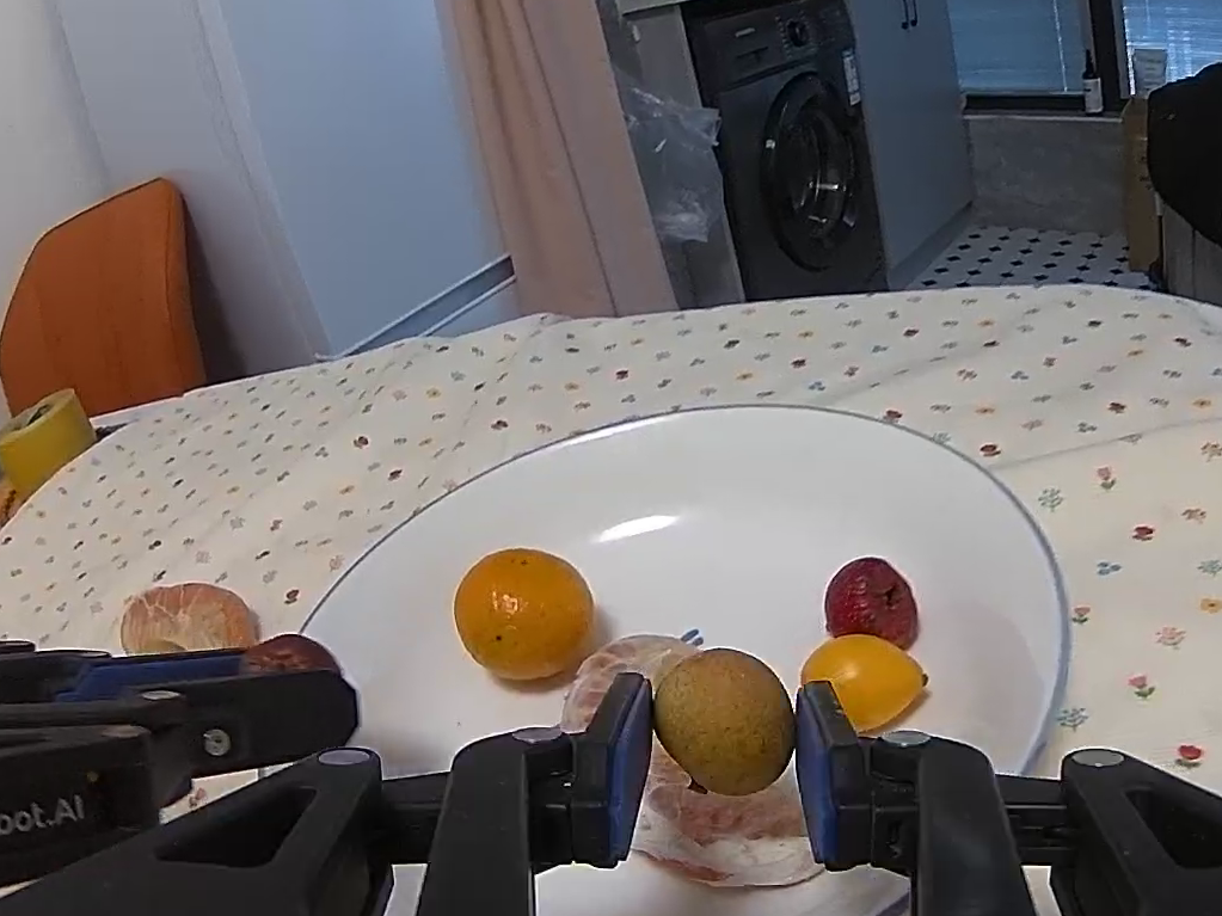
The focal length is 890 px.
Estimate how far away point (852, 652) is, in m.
0.207
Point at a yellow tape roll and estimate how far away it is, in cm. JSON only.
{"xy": [49, 431], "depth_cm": 48.7}
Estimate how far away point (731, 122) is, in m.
1.578
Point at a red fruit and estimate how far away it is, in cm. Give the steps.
Position in the image: (866, 598)
Opposite edges: (825, 591), (916, 607)
Size in the image = √((916 - 825)² + (607 - 591)²) = 92 px
Actual size ≈ 2.4 cm
Depth = focal length × actual size / size in the image = 890 × 2.4 / 92 = 23.2 cm
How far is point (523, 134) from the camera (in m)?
1.165
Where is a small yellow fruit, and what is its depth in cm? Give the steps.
Position in the image: (872, 678)
Opposite edges: (825, 643), (904, 712)
Size in the image = √((904 - 825)² + (712 - 643)²) = 105 px
Actual size ≈ 2.5 cm
Depth = focal length × actual size / size in the image = 890 × 2.5 / 105 = 21.2 cm
